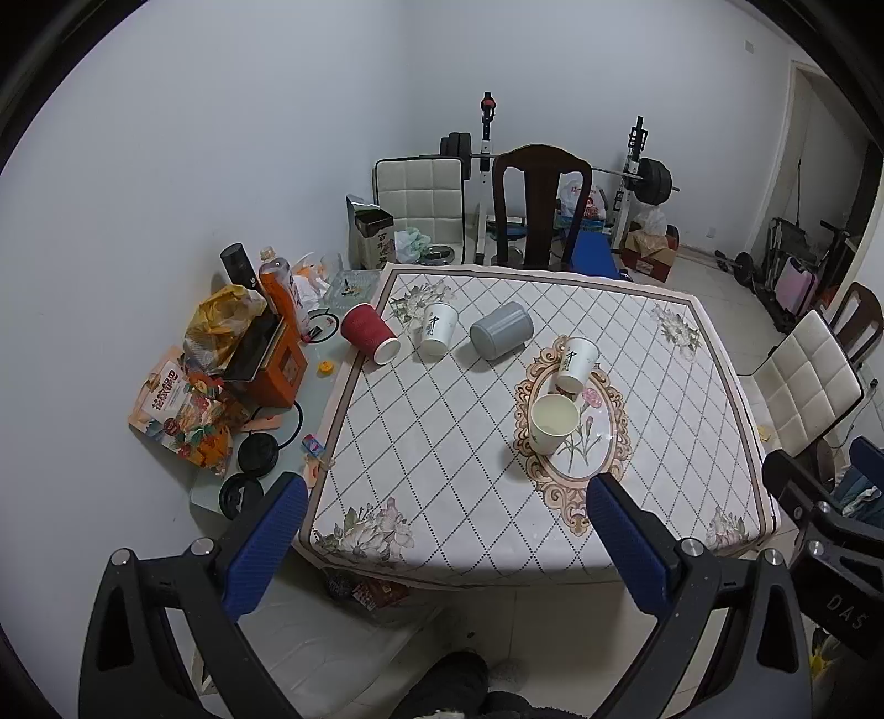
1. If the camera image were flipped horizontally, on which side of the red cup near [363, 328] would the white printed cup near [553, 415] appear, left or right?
left
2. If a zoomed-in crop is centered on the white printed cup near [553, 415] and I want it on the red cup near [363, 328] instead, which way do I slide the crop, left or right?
left
